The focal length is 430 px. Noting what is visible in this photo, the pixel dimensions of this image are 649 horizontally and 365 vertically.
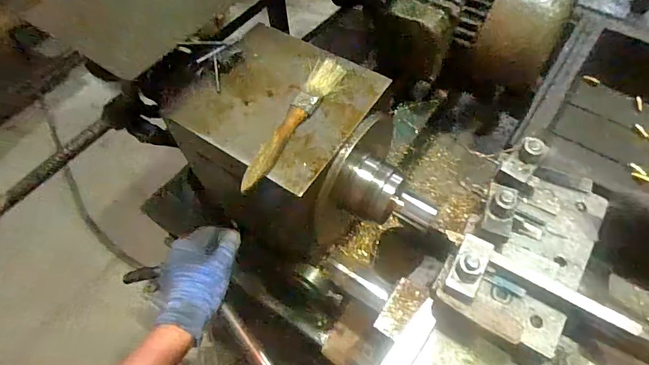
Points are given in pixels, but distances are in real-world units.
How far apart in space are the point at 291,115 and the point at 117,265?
1353 millimetres

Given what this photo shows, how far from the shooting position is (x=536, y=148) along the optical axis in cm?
41.8

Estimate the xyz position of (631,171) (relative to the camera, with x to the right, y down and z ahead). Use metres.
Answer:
(0.454, -0.018, 0.637)

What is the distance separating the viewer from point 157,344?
40.4 cm

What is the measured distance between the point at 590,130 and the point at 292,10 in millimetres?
1586

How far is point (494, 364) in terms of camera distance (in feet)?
1.351

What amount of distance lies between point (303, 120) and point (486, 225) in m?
0.196

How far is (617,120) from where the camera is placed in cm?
68.8

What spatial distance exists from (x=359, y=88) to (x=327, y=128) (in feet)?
0.182

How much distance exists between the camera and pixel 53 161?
489 mm

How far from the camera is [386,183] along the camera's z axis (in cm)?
41.4

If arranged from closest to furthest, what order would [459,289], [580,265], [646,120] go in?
[459,289]
[580,265]
[646,120]

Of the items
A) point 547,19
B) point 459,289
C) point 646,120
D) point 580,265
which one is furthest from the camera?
point 646,120

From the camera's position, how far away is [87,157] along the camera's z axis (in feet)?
5.221

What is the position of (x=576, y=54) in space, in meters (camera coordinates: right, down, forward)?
(0.379, -0.194, 0.630)

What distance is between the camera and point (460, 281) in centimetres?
37.5

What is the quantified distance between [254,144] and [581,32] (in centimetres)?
58.1

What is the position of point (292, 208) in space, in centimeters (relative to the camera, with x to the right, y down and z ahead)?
(-4.3, 3.2, 56.1)

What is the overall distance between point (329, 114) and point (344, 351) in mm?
335

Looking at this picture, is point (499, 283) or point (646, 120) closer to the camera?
point (499, 283)

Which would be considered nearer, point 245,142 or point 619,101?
point 245,142

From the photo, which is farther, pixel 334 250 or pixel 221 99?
pixel 334 250

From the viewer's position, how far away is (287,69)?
0.422m
